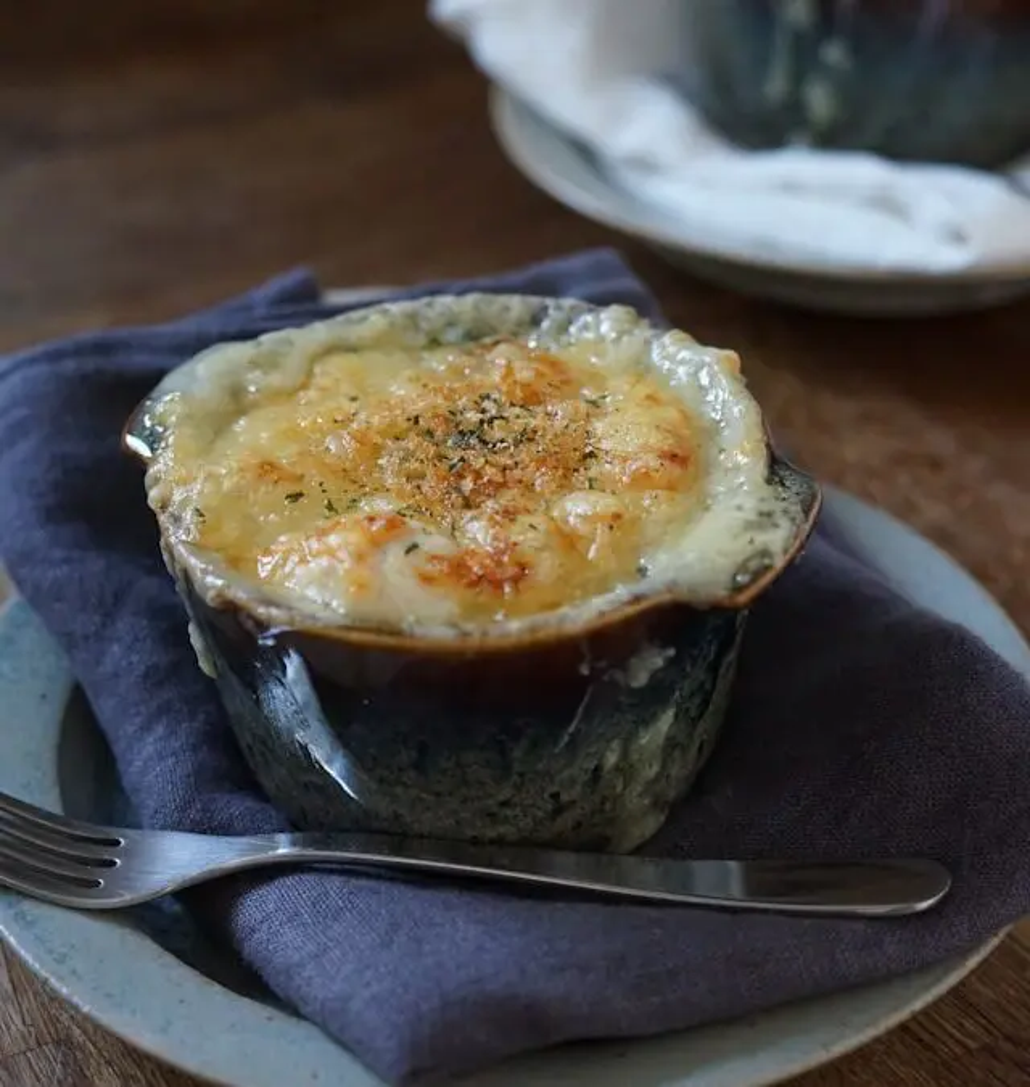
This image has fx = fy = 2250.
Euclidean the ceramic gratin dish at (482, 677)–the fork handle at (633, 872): 4.9 centimeters.
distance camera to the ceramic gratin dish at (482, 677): 38.3 centimeters.
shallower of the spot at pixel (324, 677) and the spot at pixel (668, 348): The spot at pixel (324, 677).
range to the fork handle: 40.2 centimeters.
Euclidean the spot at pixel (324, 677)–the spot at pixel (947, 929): 11.7 centimeters.
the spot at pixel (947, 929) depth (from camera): 39.1 centimeters.
